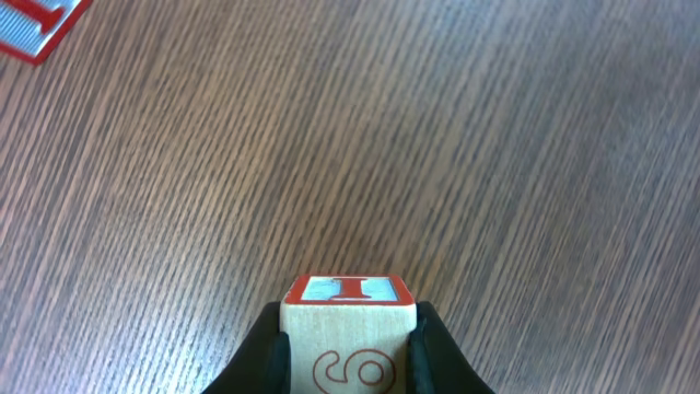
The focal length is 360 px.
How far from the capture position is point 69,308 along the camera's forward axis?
10.4cm

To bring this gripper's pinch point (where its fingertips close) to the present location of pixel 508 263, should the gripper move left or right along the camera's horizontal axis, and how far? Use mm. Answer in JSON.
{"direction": "right", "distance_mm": 50}

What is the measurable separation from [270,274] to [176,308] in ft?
0.10

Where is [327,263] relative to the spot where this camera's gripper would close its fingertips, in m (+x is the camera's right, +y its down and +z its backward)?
(-0.006, -0.014, -0.012)

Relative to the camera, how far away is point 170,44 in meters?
0.10

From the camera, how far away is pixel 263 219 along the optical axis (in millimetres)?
106

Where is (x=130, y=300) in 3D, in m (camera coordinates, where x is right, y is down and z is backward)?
(-0.065, 0.031, -0.105)

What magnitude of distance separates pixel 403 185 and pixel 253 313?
0.06 m

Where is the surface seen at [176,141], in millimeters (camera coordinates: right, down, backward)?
(-52, -17, -105)

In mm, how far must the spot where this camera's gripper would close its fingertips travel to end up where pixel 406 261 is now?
27

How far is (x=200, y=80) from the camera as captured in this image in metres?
0.10

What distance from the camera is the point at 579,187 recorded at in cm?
11.0

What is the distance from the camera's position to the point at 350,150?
0.352ft

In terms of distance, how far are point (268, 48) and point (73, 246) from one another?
0.08 m

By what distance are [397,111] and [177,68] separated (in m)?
0.07

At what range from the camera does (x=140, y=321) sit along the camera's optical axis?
0.10 metres

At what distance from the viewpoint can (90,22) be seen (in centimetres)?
10.4

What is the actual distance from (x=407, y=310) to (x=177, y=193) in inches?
2.95

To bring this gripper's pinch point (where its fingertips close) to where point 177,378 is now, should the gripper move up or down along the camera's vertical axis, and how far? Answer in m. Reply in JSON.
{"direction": "down", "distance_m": 0.021}

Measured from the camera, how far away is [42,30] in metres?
0.10

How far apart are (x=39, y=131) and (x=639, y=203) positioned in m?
0.18

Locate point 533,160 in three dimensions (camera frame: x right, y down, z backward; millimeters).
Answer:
(57, -12, -109)
